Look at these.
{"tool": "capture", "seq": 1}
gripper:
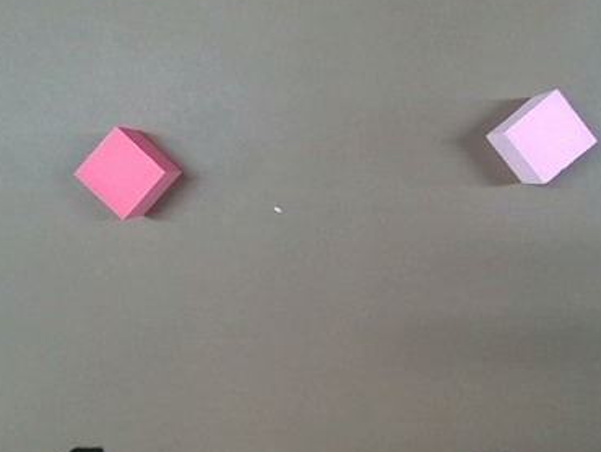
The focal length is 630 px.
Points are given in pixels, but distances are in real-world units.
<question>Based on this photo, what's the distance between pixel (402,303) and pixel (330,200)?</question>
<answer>12.5 centimeters.</answer>
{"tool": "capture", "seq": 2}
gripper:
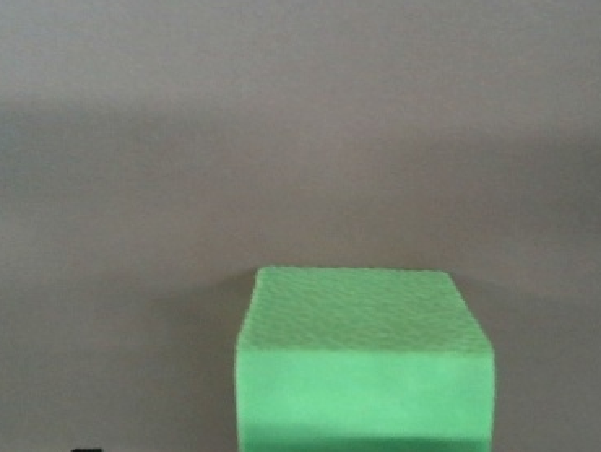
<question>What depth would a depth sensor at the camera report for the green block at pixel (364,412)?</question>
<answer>13.9 centimeters.</answer>
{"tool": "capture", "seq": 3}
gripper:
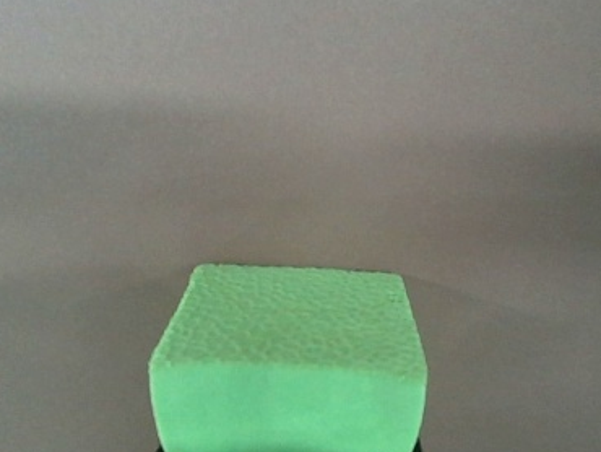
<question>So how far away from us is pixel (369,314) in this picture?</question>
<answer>15.5 centimeters.</answer>
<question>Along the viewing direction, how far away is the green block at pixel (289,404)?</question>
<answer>13.3 centimeters.</answer>
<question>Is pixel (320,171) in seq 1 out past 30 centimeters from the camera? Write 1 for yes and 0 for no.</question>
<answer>1</answer>
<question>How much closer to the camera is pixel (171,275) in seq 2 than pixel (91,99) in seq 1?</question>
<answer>43.0 centimeters.</answer>
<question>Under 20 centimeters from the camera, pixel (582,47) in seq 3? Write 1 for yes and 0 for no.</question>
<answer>1</answer>
